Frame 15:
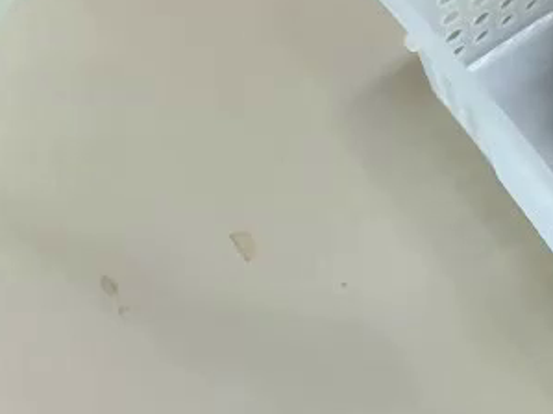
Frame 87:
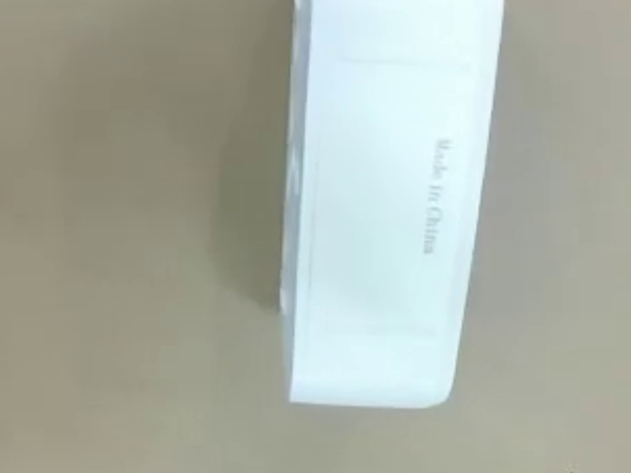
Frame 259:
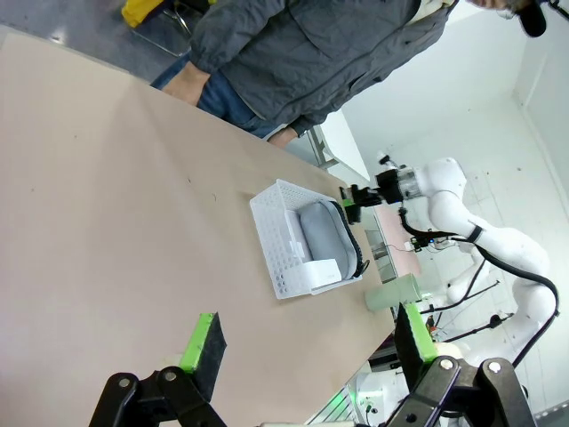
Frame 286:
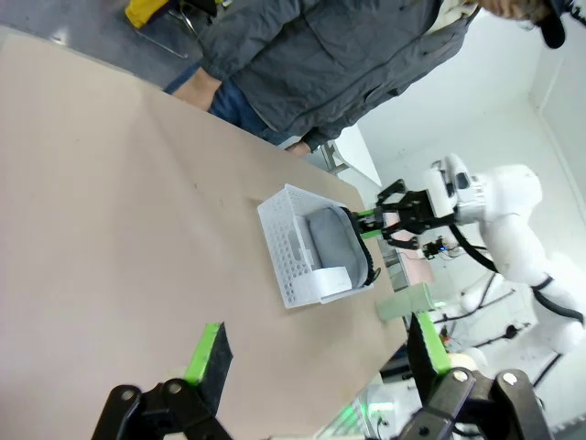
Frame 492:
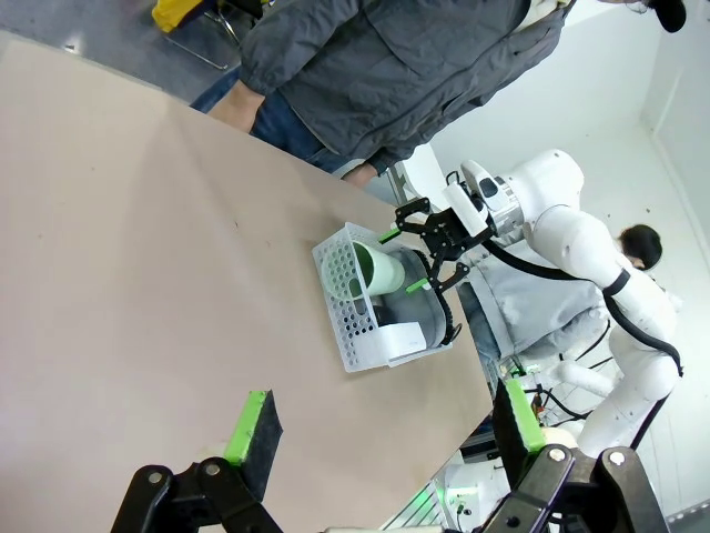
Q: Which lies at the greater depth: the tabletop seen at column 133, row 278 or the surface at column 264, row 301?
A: surface at column 264, row 301
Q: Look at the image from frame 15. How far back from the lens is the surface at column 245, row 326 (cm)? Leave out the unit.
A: 25.4
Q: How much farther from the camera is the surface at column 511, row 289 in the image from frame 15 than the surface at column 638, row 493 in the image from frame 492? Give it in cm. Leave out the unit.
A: 15.9
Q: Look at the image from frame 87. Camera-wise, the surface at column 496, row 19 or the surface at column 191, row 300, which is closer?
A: surface at column 496, row 19
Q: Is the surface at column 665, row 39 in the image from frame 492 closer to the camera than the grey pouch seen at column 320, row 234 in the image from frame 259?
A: no
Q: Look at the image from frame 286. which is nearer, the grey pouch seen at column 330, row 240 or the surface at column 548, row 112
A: grey pouch seen at column 330, row 240
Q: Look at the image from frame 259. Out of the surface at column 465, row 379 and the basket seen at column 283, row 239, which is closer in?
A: surface at column 465, row 379
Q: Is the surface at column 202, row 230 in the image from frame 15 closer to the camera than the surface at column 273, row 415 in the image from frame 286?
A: yes
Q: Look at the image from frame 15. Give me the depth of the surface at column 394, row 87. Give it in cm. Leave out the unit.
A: 26.3
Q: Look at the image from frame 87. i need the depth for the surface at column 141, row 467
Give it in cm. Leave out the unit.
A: 29.7
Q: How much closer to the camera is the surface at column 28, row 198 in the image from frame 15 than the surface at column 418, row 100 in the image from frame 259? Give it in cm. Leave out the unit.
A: 237.9
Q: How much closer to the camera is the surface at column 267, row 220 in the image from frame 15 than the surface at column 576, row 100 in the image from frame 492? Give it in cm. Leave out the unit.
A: 219.2
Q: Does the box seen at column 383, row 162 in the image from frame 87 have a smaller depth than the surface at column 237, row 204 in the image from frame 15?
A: yes
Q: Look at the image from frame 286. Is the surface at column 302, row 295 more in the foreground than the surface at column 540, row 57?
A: yes
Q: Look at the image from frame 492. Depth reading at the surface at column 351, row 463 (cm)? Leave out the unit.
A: 48.6
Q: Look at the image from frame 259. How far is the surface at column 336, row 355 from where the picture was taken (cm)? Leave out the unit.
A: 65.8
